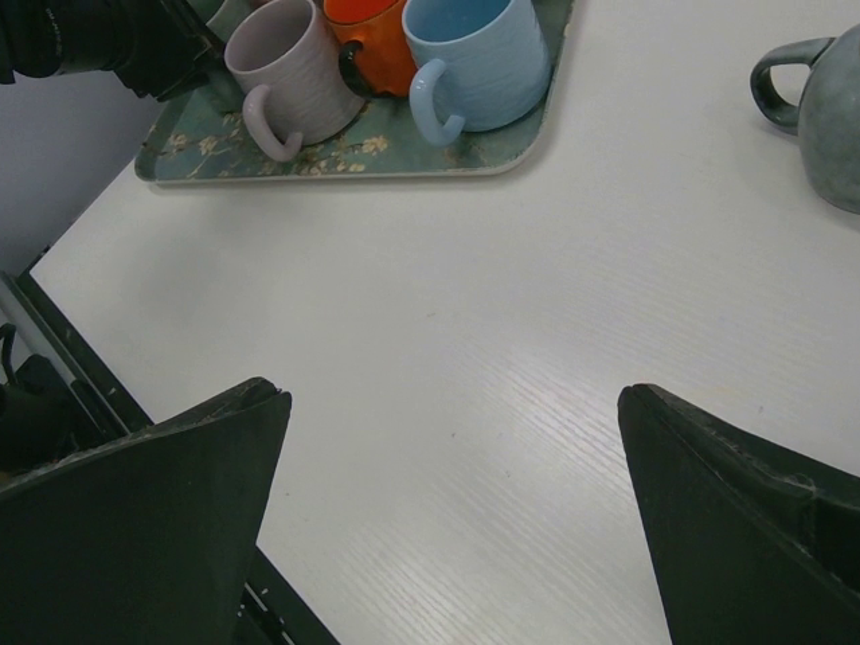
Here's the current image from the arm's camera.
### If a marble started at the lilac ceramic mug near (286, 83) and rolled straight toward the left edge of the photo, would it cross the photo's centre line?
no

### If something is placed just left of the blue mug near (476, 39) in the picture, is it on the side of the blue mug near (476, 39) that faces the lilac ceramic mug near (286, 83)?
yes

